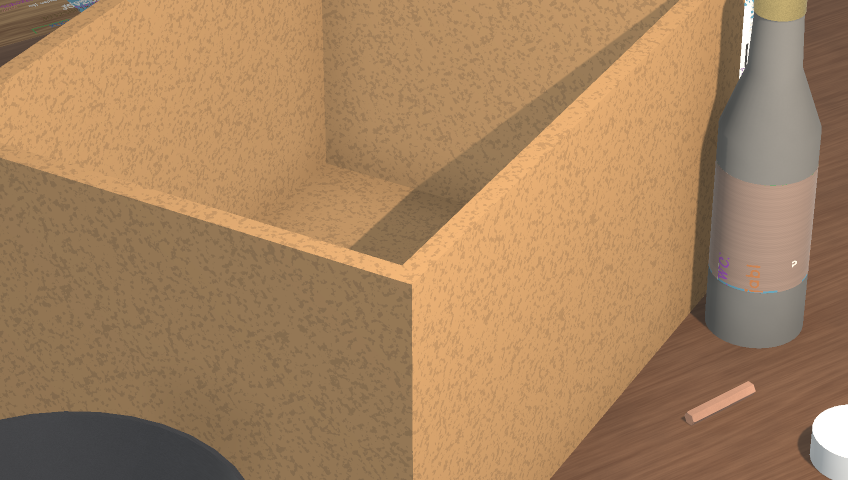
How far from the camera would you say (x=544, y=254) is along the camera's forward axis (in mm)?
1300

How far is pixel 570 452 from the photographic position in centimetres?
141.4

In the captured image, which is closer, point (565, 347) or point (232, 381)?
point (232, 381)

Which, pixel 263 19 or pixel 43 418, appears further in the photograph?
pixel 263 19

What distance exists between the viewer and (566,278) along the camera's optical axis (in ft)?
4.386

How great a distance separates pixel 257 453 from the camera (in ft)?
4.177

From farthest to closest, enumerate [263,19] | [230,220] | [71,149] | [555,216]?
[263,19] > [71,149] > [555,216] > [230,220]

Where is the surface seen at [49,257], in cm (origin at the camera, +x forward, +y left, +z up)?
(128.1, 19.3, -0.9)

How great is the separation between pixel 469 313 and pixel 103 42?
0.305 meters

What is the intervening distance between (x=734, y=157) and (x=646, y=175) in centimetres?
6.9

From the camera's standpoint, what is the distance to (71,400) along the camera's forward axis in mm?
1326

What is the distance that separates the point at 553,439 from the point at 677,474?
7.5 centimetres

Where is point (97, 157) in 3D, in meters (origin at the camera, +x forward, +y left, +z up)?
(1.432, 0.188, 0.048)

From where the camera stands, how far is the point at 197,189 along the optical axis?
1.542 metres

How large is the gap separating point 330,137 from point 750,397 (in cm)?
36.8

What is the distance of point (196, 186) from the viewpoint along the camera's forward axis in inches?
60.62

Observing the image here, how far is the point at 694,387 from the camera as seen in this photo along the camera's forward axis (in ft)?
4.823
